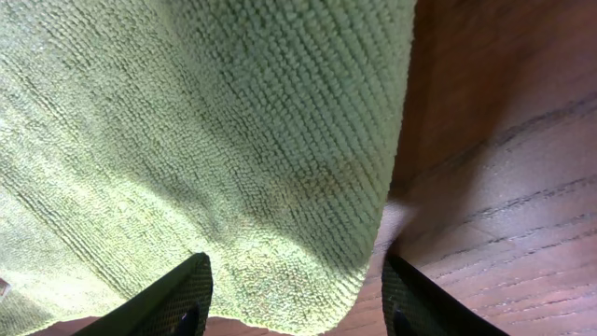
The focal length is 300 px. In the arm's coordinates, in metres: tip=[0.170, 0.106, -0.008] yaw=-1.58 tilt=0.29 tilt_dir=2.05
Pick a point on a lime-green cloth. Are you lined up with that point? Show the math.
Lime-green cloth: at (200, 113)
Going straight down, the gripper lands at: (295, 276)
Gap right in the image ≈ -0.026 m
Gap up in the image ≈ 0.050 m
Image right, in the arm's axes = (cos(yaw), sin(yaw)) = (cos(-1.58), sin(-1.58)) = (-0.009, -1.000)
Image up, in the arm's axes = (-sin(yaw), cos(yaw)) = (1.000, -0.009)
Move = gap right × image right + gap up × image up = -0.026 × (-0.009, -1.000) + 0.050 × (1.000, -0.009) = (0.050, 0.026) m
New position = tip + move = (0.170, 0.106) + (0.050, 0.026) = (0.220, 0.132) m
Length of the move = √(0.050² + 0.026²) = 0.056 m
Lined up (within 0.02 m)? 0.056 ≥ 0.02, so no
